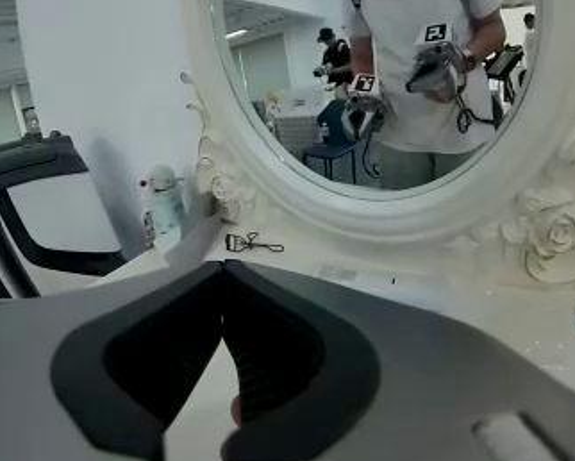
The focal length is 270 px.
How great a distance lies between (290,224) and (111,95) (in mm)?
604

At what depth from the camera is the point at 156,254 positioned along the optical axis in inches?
25.63

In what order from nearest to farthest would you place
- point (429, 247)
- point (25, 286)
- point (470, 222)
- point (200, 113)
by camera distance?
point (470, 222) → point (429, 247) → point (200, 113) → point (25, 286)

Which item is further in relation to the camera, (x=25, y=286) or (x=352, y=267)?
(x=25, y=286)

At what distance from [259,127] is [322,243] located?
22.0 centimetres

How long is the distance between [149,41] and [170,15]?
0.10m

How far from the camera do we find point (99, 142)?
751 mm

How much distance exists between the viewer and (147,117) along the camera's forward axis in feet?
1.77

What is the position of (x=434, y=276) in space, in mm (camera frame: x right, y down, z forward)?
(201, 70, 379)

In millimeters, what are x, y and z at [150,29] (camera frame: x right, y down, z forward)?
(-268, -393, 389)

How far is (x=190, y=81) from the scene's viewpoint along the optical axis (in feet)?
1.35

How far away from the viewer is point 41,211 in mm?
529

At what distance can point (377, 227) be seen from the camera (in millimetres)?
380

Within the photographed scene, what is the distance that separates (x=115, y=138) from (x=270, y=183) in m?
0.58

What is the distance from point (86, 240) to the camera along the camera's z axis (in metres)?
0.67

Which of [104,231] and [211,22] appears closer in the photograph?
[211,22]

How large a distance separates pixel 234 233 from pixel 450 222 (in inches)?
14.31

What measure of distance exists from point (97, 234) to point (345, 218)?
0.71m

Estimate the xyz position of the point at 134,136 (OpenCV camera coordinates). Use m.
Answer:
(-0.407, -0.233, 0.613)

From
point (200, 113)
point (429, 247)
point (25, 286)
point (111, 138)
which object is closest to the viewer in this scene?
point (429, 247)

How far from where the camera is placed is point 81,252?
2.155 ft

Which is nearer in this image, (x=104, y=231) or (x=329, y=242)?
(x=329, y=242)

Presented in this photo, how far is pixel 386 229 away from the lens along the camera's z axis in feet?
1.23
